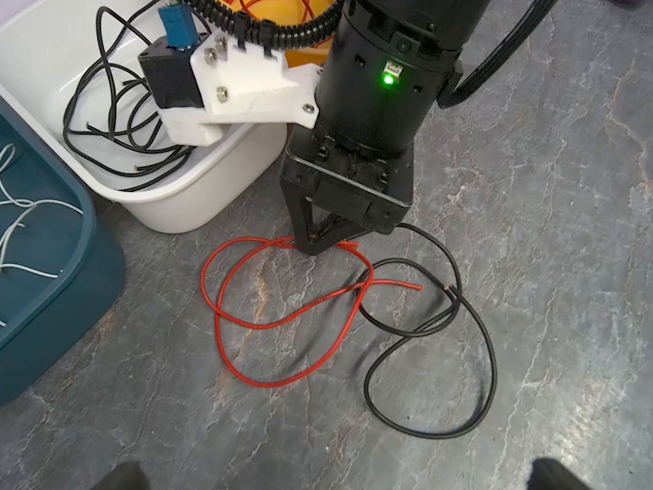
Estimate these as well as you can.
The straight-line distance between the gripper tips and the white bin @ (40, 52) is 42.5 cm.
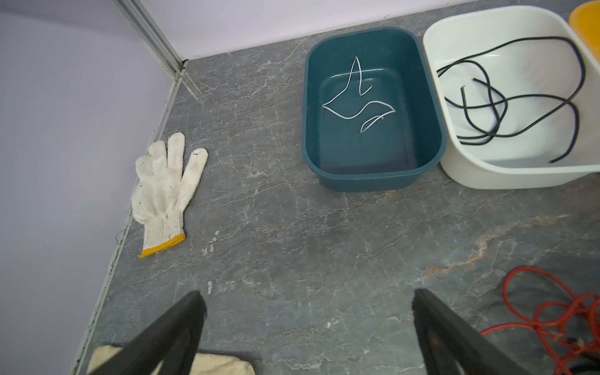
The straight-line distance between the gripper tips and the teal bin @ (378, 159) is 25.2 cm.
